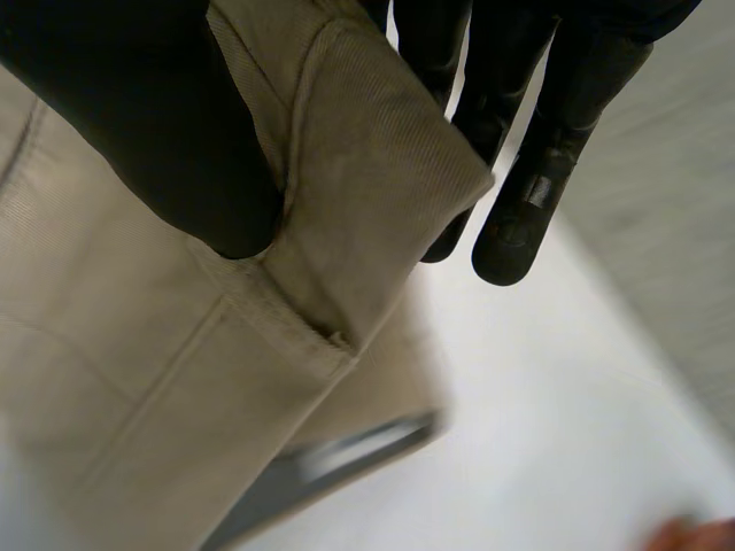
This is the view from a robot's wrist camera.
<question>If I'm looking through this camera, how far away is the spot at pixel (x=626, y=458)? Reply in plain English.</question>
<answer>The z-distance from the camera to the spot at pixel (x=626, y=458) is 14.6 inches.</answer>
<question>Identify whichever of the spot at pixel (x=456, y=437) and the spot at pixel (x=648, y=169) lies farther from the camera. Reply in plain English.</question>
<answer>Between the spot at pixel (x=456, y=437) and the spot at pixel (x=648, y=169), the more distant from the lens is the spot at pixel (x=648, y=169).</answer>
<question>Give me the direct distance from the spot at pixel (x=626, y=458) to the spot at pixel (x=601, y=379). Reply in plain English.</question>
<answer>The real-world distance between the spot at pixel (x=626, y=458) and the spot at pixel (x=601, y=379) is approximately 2.8 inches.</answer>
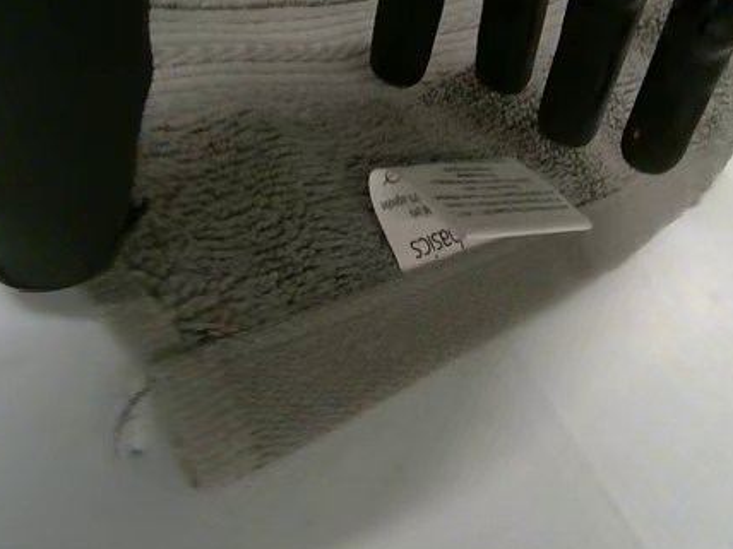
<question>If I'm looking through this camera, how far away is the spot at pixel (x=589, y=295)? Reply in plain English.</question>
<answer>The z-distance from the camera to the spot at pixel (x=589, y=295) is 6.4 inches.</answer>
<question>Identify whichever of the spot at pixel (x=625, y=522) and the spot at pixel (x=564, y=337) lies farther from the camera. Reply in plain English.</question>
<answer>Between the spot at pixel (x=625, y=522) and the spot at pixel (x=564, y=337), the more distant from the lens is the spot at pixel (x=564, y=337).</answer>
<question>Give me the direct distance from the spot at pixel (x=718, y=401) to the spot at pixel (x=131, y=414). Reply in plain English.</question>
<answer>The real-world distance between the spot at pixel (x=718, y=401) and the spot at pixel (x=131, y=414) is approximately 5.2 inches.</answer>
